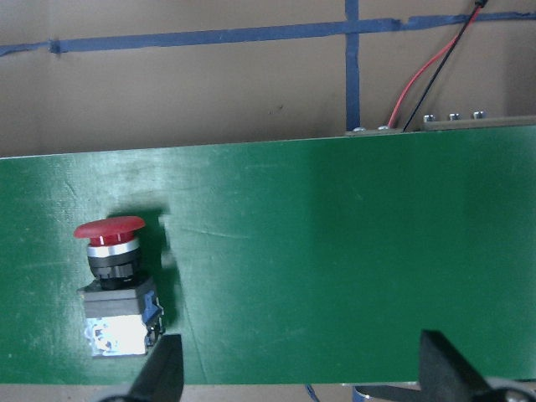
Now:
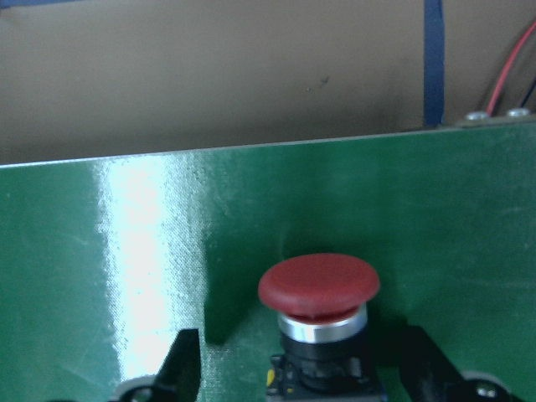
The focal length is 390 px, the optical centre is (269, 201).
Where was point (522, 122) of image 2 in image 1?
[383, 133]
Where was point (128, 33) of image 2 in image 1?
[148, 72]
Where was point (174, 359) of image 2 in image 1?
on the gripper
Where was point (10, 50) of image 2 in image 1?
[64, 80]
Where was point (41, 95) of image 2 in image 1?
[85, 112]
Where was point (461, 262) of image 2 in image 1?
[349, 217]
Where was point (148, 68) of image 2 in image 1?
[161, 95]
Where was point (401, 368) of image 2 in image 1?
on the gripper
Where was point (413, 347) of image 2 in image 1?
on the gripper
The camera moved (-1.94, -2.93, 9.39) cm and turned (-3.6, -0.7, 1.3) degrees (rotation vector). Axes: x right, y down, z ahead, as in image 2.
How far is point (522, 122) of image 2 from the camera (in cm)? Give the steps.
In image 1: (383, 133)
Lens distortion: small
Without the rotation = (383, 133) rotated by (3.6, 0.7, -1.3) degrees = (388, 104)
Shift in x = 388 − 522 = -134 px
Pixels from centre = 388 − 269 = 119 px
Depth = (focal length × move right − pixels from centre × move ahead) / shift = (390 × (-1.94) − 119 × 9.39) / (-134) = (-756.6 − 1117.41) / (-134) = -1874.01 / (-134) = 14.0 cm
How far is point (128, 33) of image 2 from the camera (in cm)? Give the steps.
In image 1: (148, 72)
Lens distortion: small
Without the rotation = (148, 72) rotated by (3.6, 0.7, -1.3) degrees = (147, 48)
Shift in x = 147 − 128 = 19 px
Pixels from centre = 147 − 269 = -122 px
Depth = (focal length × move right − pixels from centre × move ahead) / shift = (390 × (-1.94) − (-122) × 9.39) / 19 = (-756.6 − (-1145.58)) / 19 = 388.98 / 19 = 20.5 cm
